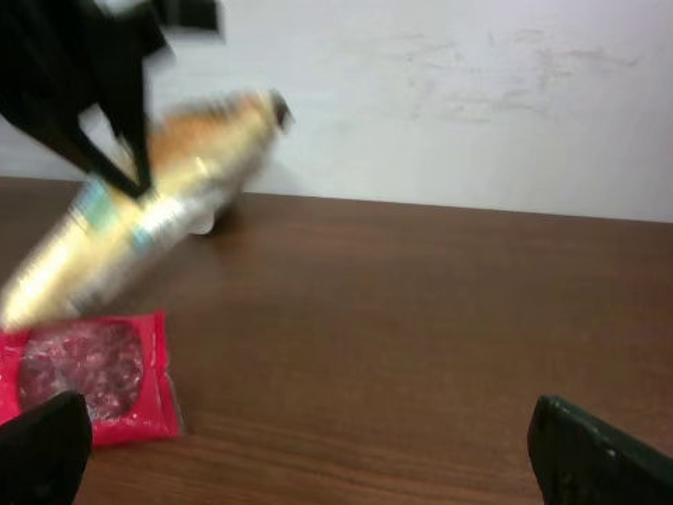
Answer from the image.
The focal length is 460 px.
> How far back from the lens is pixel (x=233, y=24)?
~547 millimetres
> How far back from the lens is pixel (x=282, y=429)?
~301 millimetres
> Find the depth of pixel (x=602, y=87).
~529 millimetres
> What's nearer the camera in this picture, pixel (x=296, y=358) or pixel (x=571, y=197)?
Pixel (x=296, y=358)
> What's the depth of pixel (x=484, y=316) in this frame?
~416 millimetres
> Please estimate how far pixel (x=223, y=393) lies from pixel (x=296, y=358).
~63 millimetres
